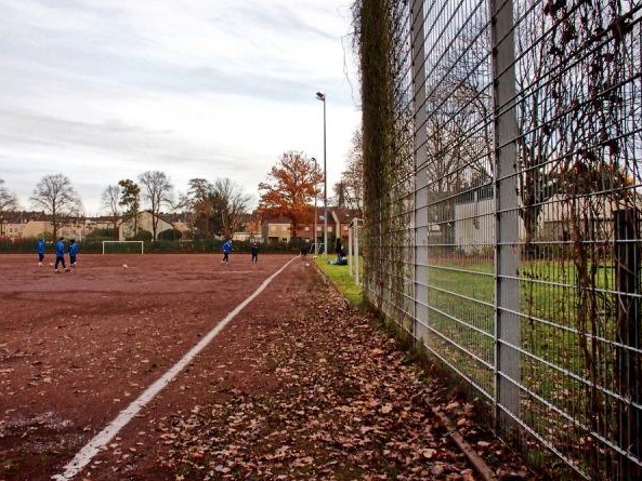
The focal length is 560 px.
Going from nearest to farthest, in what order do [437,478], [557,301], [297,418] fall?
1. [557,301]
2. [437,478]
3. [297,418]

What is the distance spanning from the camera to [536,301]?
327cm

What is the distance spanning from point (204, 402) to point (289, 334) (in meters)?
4.02

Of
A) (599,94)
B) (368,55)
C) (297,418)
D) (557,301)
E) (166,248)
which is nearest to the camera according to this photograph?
(599,94)

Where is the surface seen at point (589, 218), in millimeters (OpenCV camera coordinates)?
(1255, -101, 2594)

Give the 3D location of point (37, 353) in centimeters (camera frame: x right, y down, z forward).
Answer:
(-385, 154, 754)

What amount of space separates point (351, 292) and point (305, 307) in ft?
10.7

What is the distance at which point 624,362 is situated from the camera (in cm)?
237

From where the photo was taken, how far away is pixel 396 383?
5.93 metres

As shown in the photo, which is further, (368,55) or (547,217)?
(368,55)

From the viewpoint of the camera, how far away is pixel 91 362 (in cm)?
702

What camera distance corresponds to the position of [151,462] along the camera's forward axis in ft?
12.5

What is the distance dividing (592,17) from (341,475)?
301cm

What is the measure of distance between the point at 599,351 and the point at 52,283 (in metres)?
21.7

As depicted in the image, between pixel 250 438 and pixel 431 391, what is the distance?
1.92 m

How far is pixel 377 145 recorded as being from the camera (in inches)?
380

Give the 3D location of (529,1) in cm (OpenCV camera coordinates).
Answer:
(125, -143, 332)

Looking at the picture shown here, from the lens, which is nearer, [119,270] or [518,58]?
[518,58]

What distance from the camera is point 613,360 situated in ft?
8.03

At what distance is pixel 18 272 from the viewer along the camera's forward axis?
28.7 m

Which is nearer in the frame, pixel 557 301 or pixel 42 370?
pixel 557 301

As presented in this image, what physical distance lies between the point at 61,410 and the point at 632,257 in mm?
4738

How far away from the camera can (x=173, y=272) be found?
28.7 m
